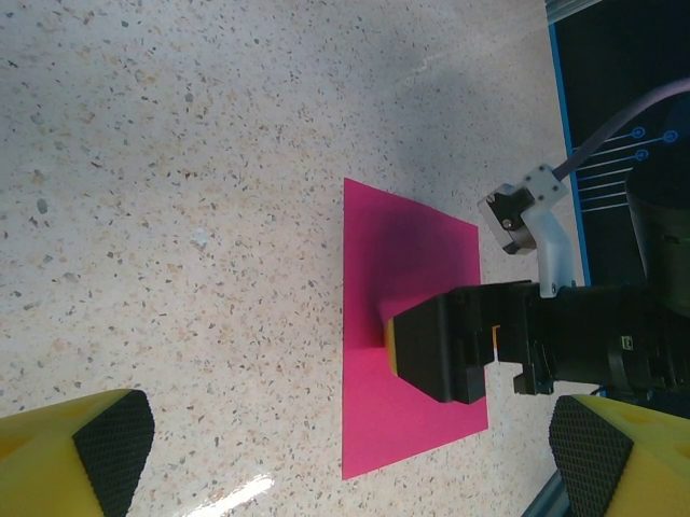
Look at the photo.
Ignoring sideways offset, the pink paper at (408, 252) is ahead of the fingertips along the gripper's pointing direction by 0.225m.
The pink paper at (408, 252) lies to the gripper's right.
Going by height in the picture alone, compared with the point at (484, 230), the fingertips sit lower.
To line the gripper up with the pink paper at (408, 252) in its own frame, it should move 0.043m to the right and 0.071m down.
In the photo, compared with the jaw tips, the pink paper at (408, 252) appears higher.
